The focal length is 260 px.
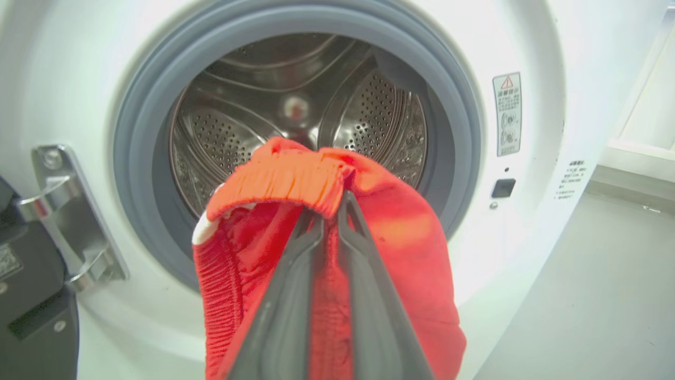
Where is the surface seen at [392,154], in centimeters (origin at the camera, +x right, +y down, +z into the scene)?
(14.4, -7.2, 66.3)

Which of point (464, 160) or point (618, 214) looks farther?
point (618, 214)

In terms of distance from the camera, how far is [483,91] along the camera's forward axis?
227 mm

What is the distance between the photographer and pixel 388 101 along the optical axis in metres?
0.629

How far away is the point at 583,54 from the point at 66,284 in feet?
1.545

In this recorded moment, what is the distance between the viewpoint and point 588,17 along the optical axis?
0.191m

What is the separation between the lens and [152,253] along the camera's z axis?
0.251 m

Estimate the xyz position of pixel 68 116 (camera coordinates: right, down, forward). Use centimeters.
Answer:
(-20.0, -5.0, 18.6)

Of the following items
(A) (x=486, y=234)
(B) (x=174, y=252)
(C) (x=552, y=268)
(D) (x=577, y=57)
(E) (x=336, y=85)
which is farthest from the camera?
(C) (x=552, y=268)

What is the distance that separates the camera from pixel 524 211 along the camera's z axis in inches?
11.54

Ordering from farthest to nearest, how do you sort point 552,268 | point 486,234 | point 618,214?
point 618,214, point 552,268, point 486,234

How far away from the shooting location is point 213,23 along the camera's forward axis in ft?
0.571

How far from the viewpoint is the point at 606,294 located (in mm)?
731

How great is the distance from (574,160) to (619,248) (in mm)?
1067

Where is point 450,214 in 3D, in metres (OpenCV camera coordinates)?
(0.128, 0.036, 0.289)

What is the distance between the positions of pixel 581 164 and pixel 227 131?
607mm

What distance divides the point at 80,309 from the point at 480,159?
0.426m

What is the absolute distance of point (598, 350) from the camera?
586mm

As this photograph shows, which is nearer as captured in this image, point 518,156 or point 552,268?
point 518,156

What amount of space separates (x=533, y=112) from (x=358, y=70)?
403 mm

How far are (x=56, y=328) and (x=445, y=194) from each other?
37.3 centimetres

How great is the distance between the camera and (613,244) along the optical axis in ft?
3.023

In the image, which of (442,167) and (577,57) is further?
(442,167)
